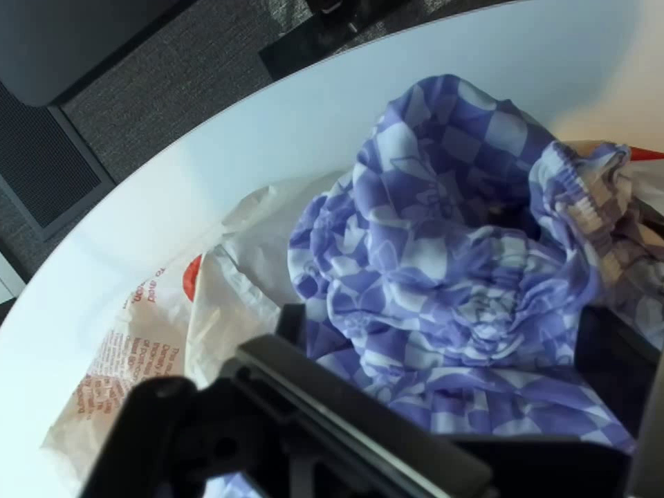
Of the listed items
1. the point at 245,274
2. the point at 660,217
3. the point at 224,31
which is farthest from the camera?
the point at 224,31

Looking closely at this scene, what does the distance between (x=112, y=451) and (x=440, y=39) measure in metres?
0.197

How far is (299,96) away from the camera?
241 millimetres

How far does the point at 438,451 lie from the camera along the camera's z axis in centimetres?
7.6

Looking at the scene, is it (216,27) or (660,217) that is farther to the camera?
(216,27)

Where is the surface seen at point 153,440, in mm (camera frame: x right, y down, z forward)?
(-31, 33, 88)

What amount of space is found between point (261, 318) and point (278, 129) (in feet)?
0.311

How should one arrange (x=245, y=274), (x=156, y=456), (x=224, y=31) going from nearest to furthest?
(x=156, y=456), (x=245, y=274), (x=224, y=31)

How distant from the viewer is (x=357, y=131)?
241 millimetres

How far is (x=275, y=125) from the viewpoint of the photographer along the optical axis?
0.251m

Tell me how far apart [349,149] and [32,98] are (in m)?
0.187

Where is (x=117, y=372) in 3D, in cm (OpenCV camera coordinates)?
(-12.9, 7.5, 31.0)

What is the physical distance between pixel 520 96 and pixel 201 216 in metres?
0.173

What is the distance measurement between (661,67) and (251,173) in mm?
190

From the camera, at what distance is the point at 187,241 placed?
0.290 meters

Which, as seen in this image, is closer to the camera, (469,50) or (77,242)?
(469,50)

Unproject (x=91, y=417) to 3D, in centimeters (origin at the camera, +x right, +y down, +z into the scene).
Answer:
(-15.3, 10.7, 32.8)

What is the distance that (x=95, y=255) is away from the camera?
30.8 centimetres

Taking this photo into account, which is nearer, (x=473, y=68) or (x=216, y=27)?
(x=473, y=68)

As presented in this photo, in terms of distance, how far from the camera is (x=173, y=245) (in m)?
0.293

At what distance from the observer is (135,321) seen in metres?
0.304

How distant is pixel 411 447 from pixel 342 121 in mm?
188

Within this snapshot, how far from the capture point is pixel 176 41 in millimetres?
1050
